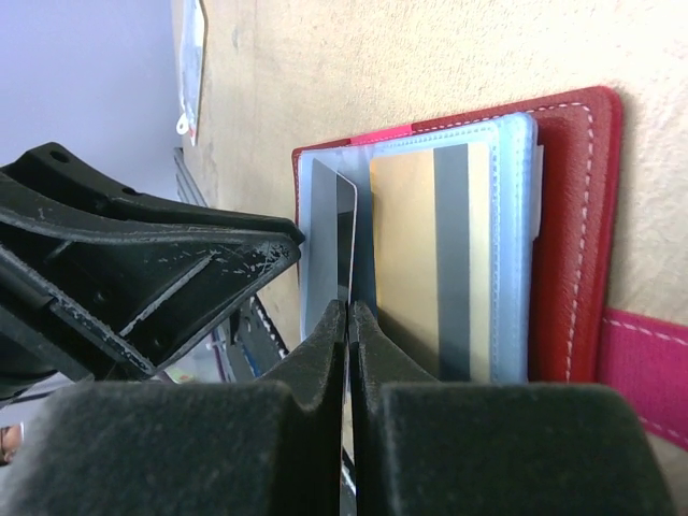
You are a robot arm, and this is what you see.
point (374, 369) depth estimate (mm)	86
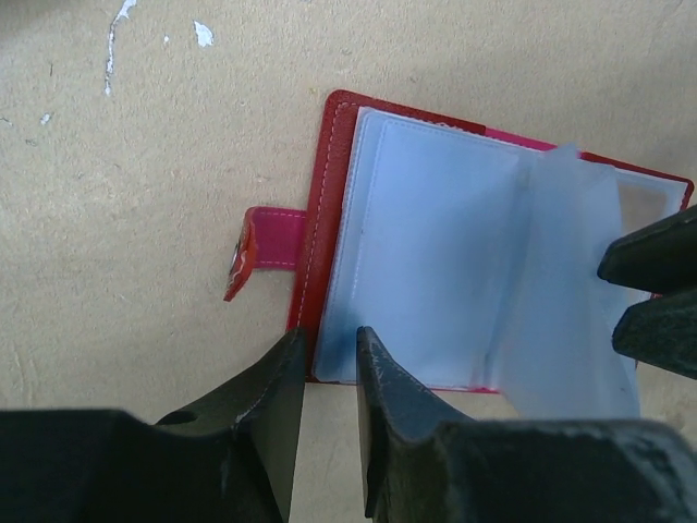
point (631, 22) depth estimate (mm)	161
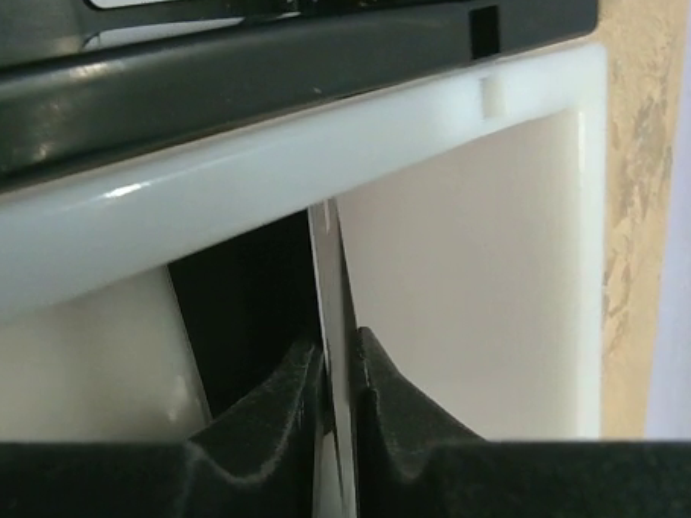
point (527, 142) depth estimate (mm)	111
